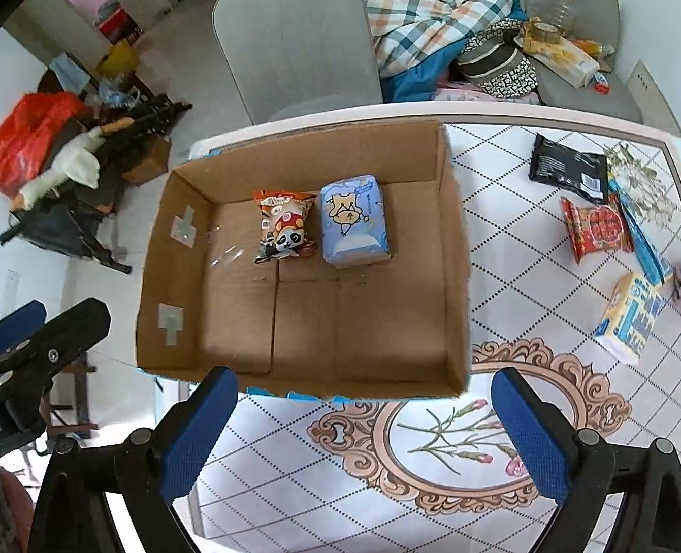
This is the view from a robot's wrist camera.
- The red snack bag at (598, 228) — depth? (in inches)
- 10.9in
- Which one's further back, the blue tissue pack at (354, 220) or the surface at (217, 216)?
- the surface at (217, 216)
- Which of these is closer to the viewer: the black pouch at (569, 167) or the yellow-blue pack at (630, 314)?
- the yellow-blue pack
